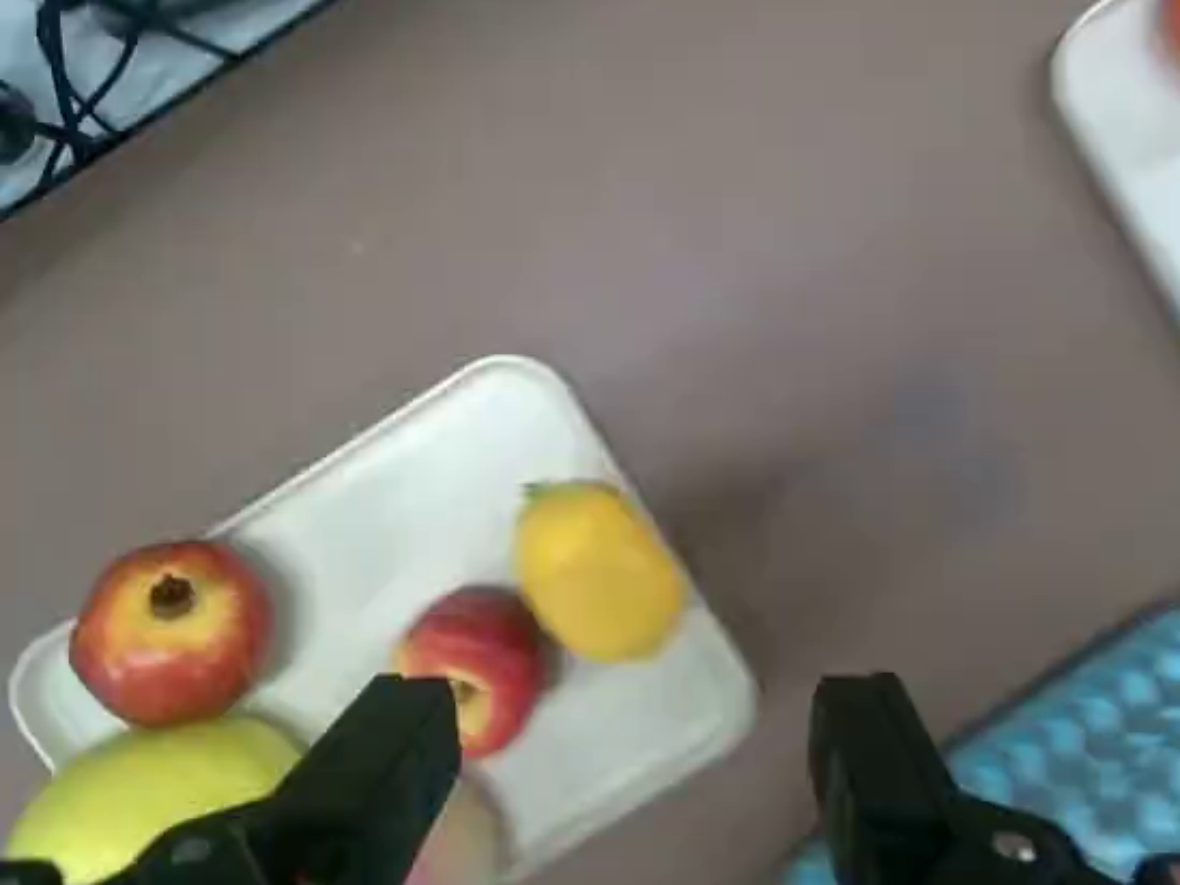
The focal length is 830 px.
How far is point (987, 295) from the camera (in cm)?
39.9
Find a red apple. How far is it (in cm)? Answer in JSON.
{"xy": [473, 662], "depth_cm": 34.8}
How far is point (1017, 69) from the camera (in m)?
0.39
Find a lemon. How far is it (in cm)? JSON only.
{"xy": [600, 572], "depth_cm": 34.6}
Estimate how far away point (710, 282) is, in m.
0.39
